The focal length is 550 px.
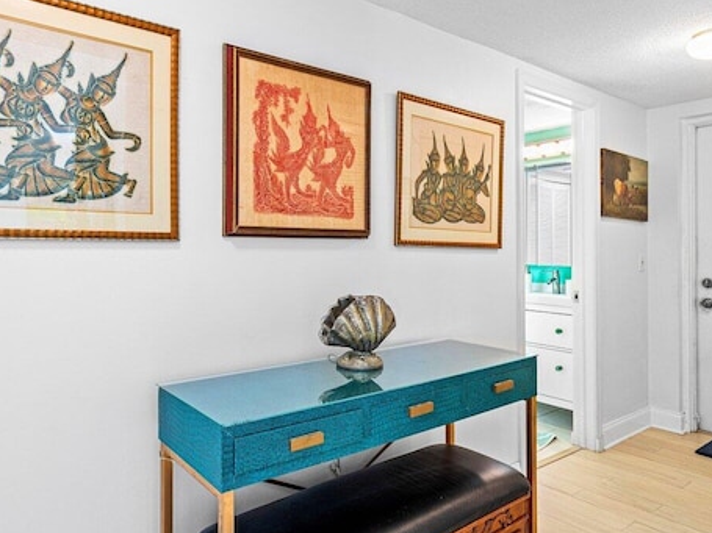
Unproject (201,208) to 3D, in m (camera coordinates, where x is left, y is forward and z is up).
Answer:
(0.51, 1.77, 0.19)

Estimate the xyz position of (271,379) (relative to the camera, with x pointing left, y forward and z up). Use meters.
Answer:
(0.28, 1.76, -0.36)

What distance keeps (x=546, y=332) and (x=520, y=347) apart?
1.19m

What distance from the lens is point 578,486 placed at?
3.08 m

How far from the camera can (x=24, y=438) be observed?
56.6 inches

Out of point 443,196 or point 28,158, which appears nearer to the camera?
point 28,158

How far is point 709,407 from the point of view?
400cm

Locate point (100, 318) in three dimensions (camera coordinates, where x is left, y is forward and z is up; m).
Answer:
(0.75, 1.56, -0.15)

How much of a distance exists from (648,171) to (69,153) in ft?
12.8

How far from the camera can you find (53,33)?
145 cm

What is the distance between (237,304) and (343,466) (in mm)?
817

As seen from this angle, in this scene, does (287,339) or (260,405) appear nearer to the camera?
(260,405)

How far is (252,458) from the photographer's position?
1358 millimetres

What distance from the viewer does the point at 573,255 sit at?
12.0 ft

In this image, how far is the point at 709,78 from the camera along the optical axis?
3403 millimetres

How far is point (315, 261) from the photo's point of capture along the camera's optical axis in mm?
2080

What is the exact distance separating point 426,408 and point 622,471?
83.7 inches

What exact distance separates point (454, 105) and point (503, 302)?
40.7 inches

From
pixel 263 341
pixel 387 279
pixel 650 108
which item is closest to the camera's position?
pixel 263 341

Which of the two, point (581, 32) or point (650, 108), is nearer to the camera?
point (581, 32)

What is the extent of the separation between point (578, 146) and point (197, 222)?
2.73m

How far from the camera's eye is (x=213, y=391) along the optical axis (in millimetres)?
1609

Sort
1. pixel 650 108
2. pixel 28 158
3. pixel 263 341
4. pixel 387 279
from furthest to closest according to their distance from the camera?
1. pixel 650 108
2. pixel 387 279
3. pixel 263 341
4. pixel 28 158
